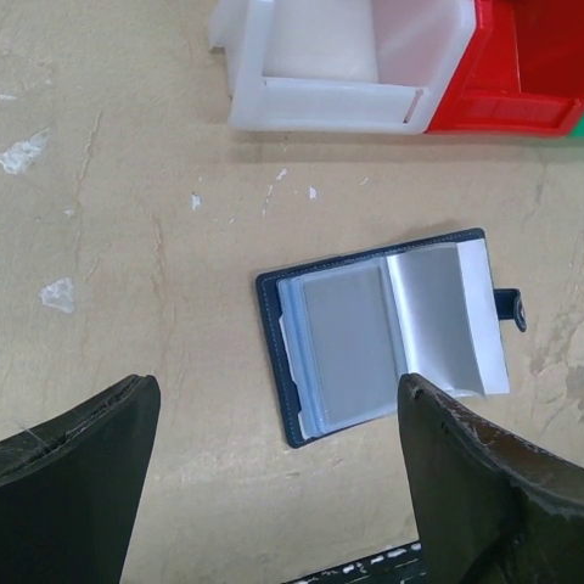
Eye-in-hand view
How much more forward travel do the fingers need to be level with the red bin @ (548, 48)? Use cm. 28.4 centimetres.
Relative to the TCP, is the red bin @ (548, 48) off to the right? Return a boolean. True
